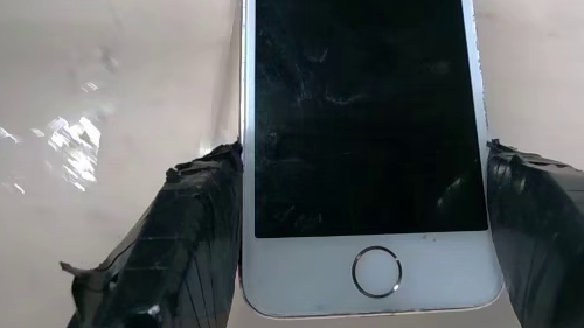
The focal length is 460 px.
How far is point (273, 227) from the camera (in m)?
0.094
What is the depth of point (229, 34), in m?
0.154
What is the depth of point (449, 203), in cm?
9.6
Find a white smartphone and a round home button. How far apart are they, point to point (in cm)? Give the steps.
White smartphone: at (363, 126), depth ≈ 9.9 cm
Round home button: at (376, 266), depth ≈ 9.3 cm
Gap across the image ≈ 2.8 cm
Depth gap = 9.9 - 9.3 = 0.6 cm
Distance = √(gap across the image² + depth gap²) = √(2.8² + 0.6²) = 2.9 cm
